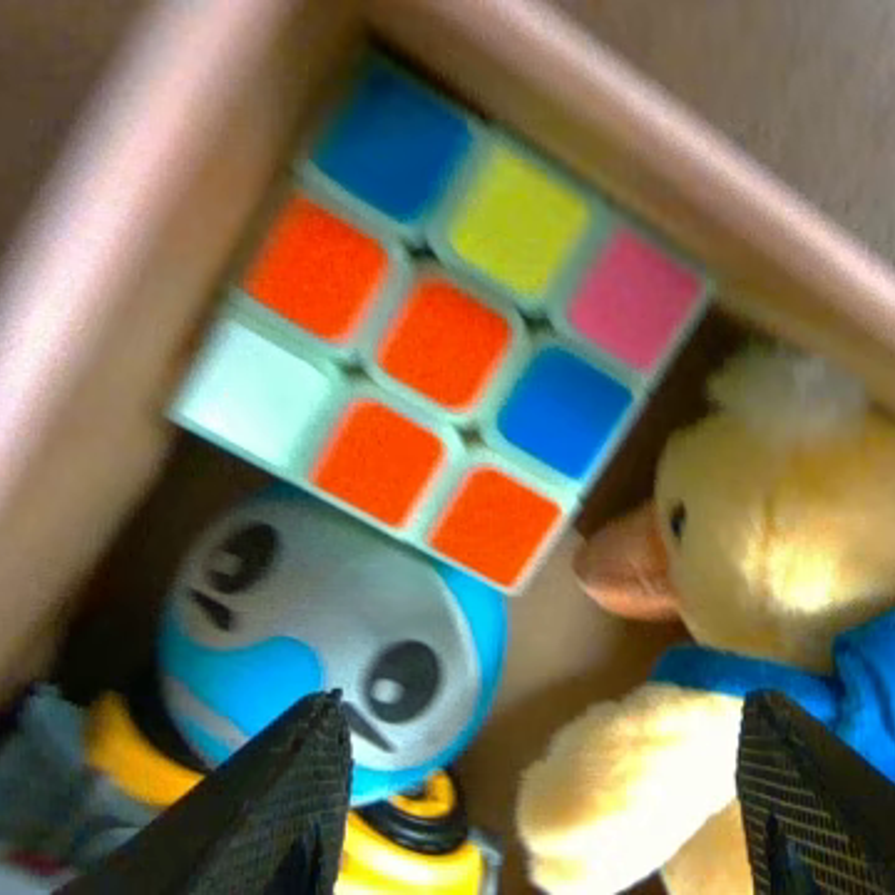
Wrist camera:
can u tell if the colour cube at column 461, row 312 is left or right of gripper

It's left for the colour cube at column 461, row 312.

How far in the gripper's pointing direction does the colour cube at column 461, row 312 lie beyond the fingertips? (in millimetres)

Something like 37 millimetres.

